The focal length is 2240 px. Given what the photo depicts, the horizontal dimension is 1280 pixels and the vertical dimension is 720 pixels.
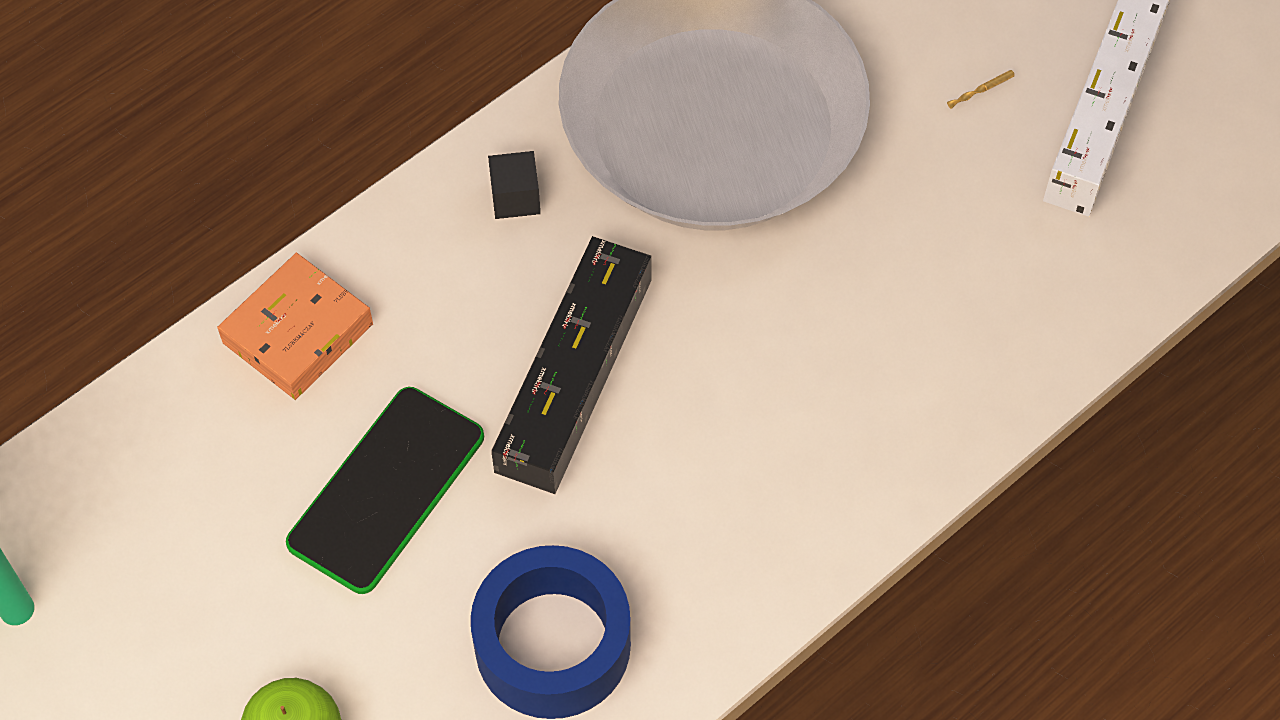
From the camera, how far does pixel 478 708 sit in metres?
1.533

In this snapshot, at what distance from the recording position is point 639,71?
1785mm

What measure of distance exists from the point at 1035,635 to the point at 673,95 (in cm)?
91.2

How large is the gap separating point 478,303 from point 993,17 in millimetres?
488

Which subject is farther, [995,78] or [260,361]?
[995,78]

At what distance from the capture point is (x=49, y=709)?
1.533 metres

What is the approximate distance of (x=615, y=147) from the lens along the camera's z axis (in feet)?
5.743

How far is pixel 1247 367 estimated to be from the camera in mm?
2576

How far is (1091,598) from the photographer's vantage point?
2439 millimetres

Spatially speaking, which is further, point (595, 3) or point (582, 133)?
point (595, 3)

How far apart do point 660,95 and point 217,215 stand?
1.044 metres

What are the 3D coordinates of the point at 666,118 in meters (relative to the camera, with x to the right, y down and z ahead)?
(0.021, -0.190, 1.764)

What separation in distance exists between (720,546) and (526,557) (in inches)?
5.76

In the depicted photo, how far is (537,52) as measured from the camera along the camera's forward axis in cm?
279.3

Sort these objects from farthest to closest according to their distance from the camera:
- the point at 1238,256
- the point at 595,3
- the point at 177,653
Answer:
the point at 595,3 → the point at 1238,256 → the point at 177,653

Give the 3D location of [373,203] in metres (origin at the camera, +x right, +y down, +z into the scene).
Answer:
(-0.206, -0.121, 1.731)

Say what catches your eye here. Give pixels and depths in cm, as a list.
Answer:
- cube (514, 184): 169.7 cm

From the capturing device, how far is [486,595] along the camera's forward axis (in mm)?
1521
